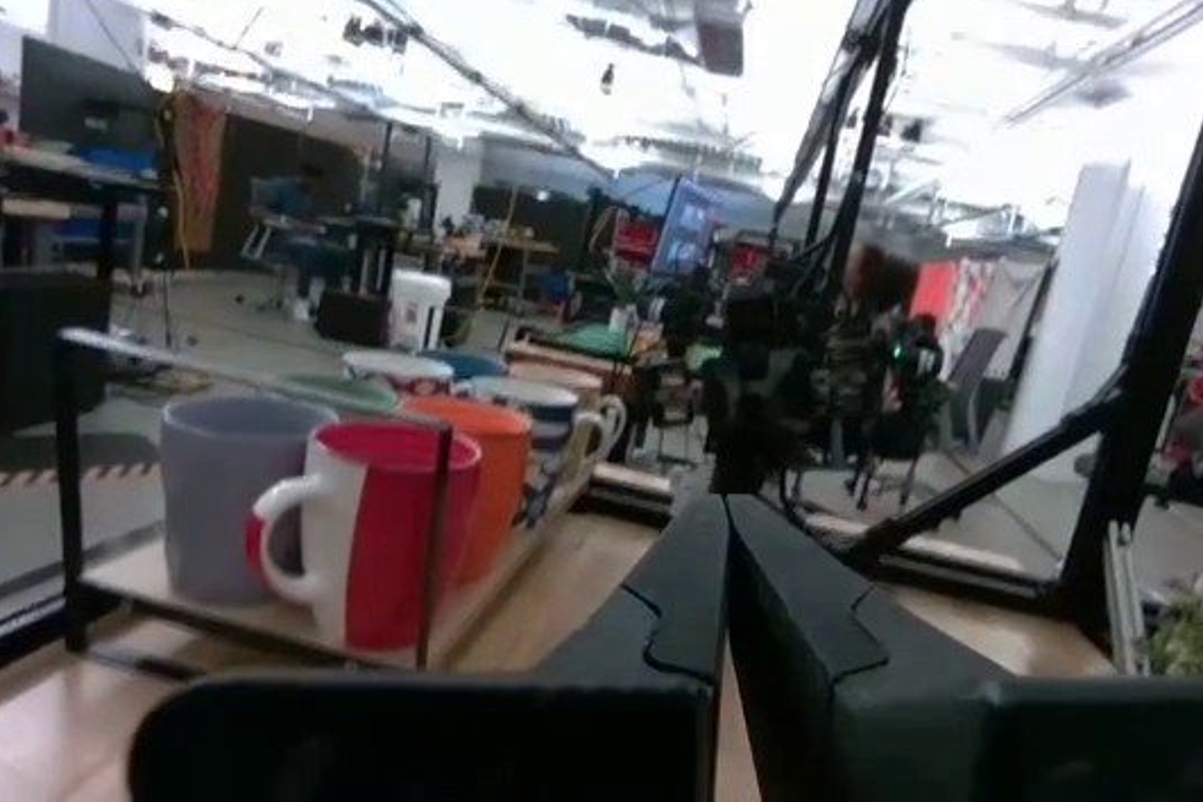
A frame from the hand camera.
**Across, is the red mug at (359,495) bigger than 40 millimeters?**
Yes

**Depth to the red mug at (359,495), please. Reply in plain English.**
Estimated at 353 millimeters.

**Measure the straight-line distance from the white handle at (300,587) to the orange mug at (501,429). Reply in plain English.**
Roughly 153 millimeters in a straight line.

